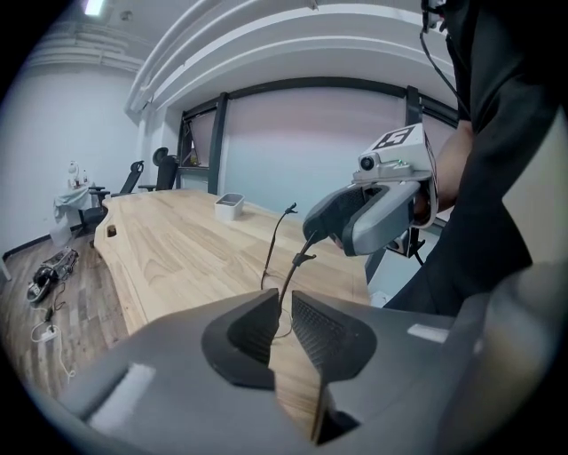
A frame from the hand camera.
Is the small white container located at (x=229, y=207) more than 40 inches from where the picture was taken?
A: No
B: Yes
A
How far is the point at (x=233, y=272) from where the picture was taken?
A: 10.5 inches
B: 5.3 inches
A
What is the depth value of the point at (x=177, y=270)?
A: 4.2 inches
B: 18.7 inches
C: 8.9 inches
C
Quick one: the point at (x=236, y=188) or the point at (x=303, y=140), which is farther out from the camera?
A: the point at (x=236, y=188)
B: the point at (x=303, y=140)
A
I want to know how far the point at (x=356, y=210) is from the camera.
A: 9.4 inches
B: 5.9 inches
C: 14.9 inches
B
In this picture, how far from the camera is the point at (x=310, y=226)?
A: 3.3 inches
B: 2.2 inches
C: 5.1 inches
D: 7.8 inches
C
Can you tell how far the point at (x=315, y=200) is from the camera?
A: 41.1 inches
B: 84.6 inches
A
